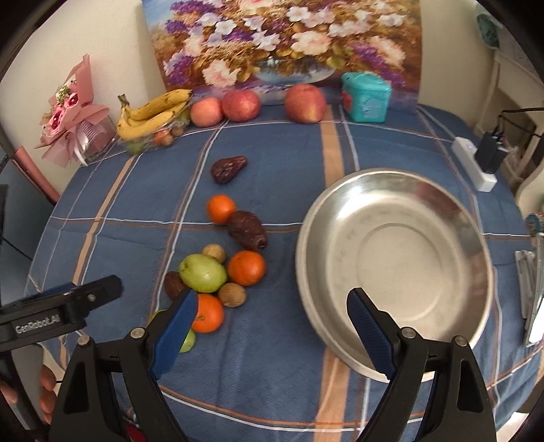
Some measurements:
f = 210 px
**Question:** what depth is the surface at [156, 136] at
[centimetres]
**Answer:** ~36.2 cm

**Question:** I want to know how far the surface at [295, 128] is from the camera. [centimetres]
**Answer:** ~33.1 cm

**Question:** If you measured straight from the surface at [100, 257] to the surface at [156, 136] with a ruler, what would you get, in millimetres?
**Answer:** ~270 mm

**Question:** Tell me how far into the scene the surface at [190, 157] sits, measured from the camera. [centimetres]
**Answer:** ~34.1 cm

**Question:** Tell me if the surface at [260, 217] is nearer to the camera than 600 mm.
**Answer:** yep

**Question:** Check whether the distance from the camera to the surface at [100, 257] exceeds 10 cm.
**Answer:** yep

